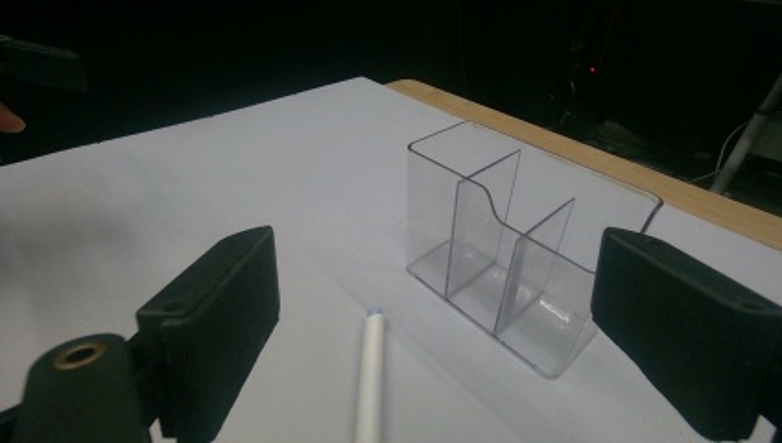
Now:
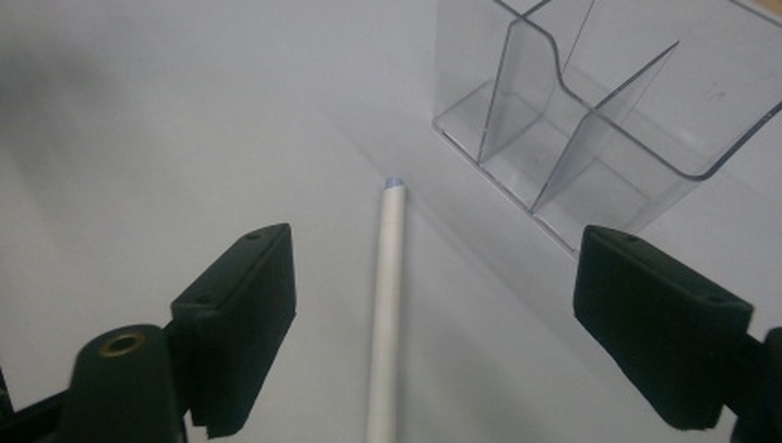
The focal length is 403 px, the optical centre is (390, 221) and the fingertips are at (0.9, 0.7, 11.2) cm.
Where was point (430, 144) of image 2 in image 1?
[405, 285]
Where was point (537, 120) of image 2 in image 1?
[491, 266]
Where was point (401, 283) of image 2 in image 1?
[381, 396]
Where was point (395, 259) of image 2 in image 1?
[376, 374]
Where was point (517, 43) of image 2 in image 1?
[464, 195]
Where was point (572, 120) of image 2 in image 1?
[511, 246]
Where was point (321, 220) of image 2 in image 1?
[308, 346]
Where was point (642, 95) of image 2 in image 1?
[562, 237]
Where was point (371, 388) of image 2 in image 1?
out of view
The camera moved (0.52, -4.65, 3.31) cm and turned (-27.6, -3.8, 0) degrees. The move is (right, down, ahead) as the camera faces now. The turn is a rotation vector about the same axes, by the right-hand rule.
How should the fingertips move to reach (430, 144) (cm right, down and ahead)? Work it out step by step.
Match in image 1: (405, 285)
Lens distortion: small
Without the rotation = (405, 285) rotated by (27.6, 3.8, 0) degrees = (434, 85)
Parallax in y = 85 − 144 = -59 px
Pixels from centre = 85 − 221 = -136 px
Depth = (focal length × move down − pixels from centre × move ahead) / parallax = (403 × (-4.65) − (-136) × 3.31) / (-59) = (-1873.95 − (-450.16)) / (-59) = -1423.79 / (-59) = 24.1 cm
Right of the camera = (x − centre x) × depth / focal length = (430 − 390) × 24.1 / 403 = 2.4 cm
Down from the camera = (y − centre y) × depth / focal length = (144 − 221) × 24.1 / 403 = -4.6 cm
Offset = (right, down, depth) − fingertips = (2.4, -4.6, 24.1) − (0.9, 0.7, 11.2) = (1.5, -5.3, 12.9) cm
Would the fingertips close on that exact spot? no
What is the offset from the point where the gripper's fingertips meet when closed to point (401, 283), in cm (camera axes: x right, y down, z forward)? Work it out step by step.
Match in image 1: (381, 396)
Lens distortion: small
Without the rotation = (381, 396) rotated by (27.6, 3.8, 0) degrees = (408, 192)
Parallax in y = 192 − 283 = -91 px
Pixels from centre = 192 − 221 = -29 px
Depth = (focal length × move down − pixels from centre × move ahead) / parallax = (403 × (-4.65) − (-29) × 3.31) / (-91) = (-1873.95 − (-95.99)) / (-91) = -1777.96 / (-91) = 19.5 cm
Right of the camera = (x − centre x) × depth / focal length = (401 − 390) × 19.5 / 403 = 0.5 cm
Down from the camera = (y − centre y) × depth / focal length = (283 − 221) × 19.5 / 403 = 3.0 cm
Offset = (right, down, depth) − fingertips = (0.5, 3.0, 19.5) − (0.9, 0.7, 11.2) = (-0.4, 2.3, 8.3) cm
Would the fingertips close on that exact spot? no
